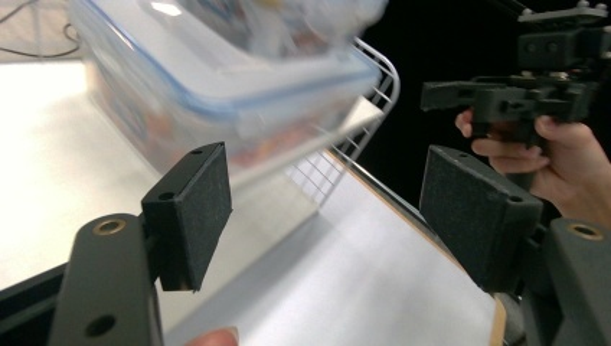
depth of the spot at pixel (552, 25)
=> 276 mm
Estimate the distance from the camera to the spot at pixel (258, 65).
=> 174 mm
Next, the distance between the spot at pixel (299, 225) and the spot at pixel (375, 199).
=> 201 mm
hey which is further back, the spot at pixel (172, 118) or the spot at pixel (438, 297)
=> The spot at pixel (438, 297)
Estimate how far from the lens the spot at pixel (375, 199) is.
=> 599 mm
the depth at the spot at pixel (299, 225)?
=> 460 mm
